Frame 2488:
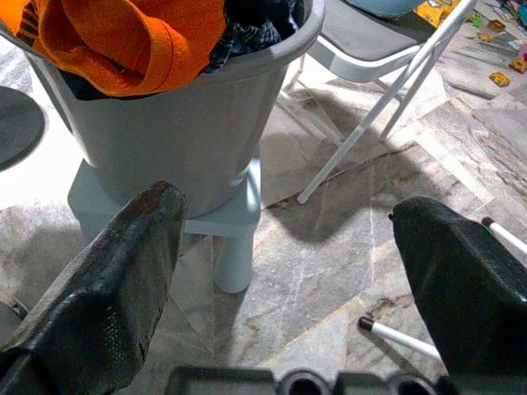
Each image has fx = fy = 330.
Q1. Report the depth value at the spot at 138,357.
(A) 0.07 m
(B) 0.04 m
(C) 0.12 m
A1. A

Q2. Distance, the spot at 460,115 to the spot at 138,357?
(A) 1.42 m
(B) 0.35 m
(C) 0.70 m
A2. A

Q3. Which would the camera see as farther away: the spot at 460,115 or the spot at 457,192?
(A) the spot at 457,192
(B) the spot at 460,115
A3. B

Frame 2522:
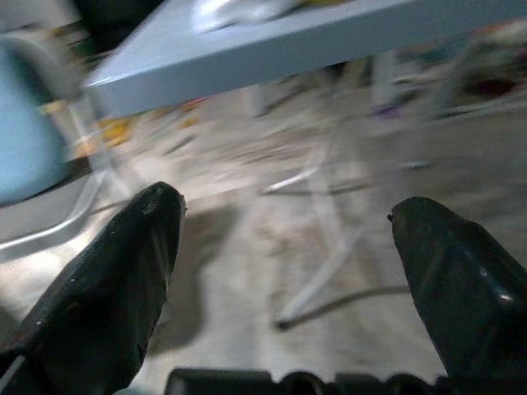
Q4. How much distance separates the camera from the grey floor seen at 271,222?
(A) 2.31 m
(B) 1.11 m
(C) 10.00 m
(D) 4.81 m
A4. B

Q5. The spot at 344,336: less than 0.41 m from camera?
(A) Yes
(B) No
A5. B

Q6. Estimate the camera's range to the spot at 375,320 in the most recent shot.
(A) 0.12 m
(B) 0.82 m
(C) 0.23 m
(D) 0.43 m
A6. B

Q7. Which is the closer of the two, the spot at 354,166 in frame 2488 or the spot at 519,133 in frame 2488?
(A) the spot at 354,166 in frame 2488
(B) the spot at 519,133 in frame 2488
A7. A

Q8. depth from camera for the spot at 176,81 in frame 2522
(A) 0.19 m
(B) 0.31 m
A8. B

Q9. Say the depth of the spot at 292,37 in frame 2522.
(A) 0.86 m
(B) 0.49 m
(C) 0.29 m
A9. C

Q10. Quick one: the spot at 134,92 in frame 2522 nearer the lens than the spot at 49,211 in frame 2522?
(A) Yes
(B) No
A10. A

